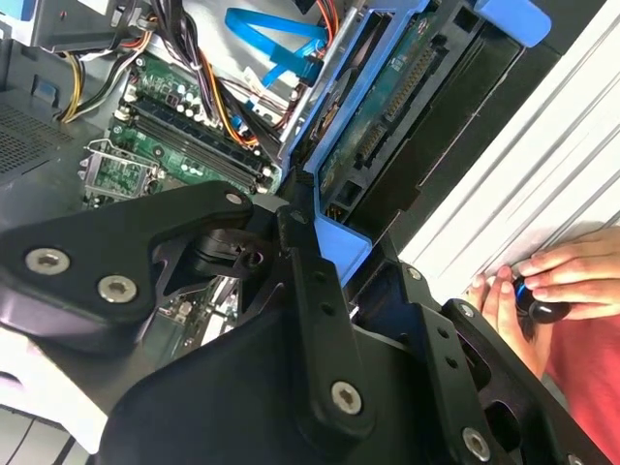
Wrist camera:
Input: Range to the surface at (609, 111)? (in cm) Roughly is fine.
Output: 38 cm
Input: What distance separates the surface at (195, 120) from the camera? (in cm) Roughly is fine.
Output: 37 cm
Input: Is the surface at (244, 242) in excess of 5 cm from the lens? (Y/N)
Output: Y
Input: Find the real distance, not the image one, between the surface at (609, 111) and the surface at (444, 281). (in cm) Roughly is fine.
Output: 25 cm
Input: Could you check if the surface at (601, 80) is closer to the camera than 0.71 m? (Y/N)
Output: Y
